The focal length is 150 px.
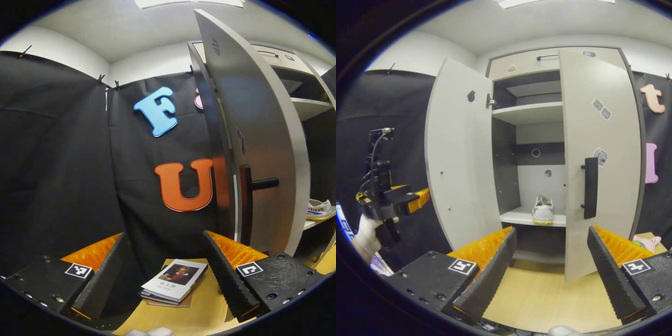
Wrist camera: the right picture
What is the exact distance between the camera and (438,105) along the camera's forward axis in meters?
0.319

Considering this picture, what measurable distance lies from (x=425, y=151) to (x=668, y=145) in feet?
4.282

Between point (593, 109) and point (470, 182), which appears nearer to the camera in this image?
point (593, 109)

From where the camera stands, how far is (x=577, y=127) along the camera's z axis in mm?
298

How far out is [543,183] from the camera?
2.410ft

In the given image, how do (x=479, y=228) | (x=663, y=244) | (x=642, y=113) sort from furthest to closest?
1. (x=663, y=244)
2. (x=479, y=228)
3. (x=642, y=113)

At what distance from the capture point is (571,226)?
1.057 ft

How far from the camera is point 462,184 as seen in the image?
0.414 metres

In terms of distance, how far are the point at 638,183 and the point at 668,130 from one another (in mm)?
828

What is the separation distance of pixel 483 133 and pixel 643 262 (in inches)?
20.46

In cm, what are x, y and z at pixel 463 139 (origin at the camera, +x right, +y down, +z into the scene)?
(-12.1, -9.0, 41.4)

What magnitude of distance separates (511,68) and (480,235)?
690 millimetres

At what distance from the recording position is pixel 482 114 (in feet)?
1.568

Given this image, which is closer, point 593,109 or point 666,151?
point 593,109

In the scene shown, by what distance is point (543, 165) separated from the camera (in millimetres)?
724

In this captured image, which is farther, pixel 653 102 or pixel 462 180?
pixel 653 102

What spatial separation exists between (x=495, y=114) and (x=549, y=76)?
27.0 cm

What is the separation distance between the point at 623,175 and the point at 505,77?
1.853 feet

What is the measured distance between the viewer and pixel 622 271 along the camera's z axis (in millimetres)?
48

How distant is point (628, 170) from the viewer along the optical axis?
0.301 meters

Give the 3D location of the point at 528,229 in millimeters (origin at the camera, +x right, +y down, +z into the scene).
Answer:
(122, 391, 768)

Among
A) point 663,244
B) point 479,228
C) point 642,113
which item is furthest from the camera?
point 663,244

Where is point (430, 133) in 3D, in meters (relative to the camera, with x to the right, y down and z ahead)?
(-0.178, -0.089, 0.316)
